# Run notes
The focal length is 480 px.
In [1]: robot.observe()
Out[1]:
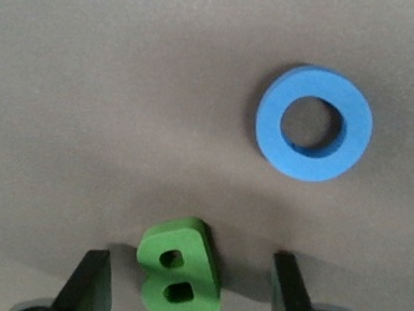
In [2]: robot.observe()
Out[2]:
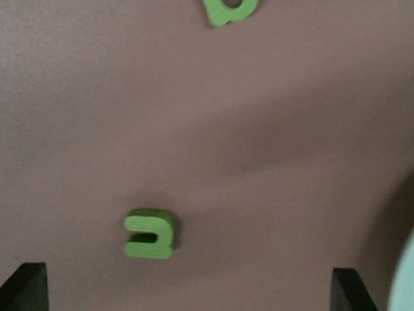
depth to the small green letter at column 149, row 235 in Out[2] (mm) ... 255
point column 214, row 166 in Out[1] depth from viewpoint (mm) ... 152
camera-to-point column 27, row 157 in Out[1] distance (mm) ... 158
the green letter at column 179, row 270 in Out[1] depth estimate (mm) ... 157
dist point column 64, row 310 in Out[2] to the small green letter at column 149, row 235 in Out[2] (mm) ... 68
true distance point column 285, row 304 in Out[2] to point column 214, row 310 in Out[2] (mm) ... 39
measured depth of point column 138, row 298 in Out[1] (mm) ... 171
